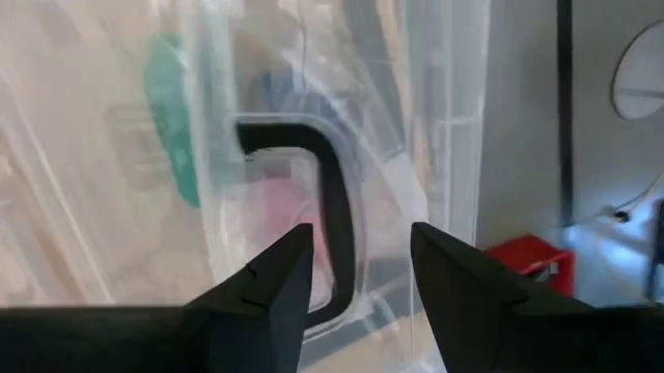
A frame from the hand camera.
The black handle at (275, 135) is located 20.1 centimeters from the end effector's fingertips.
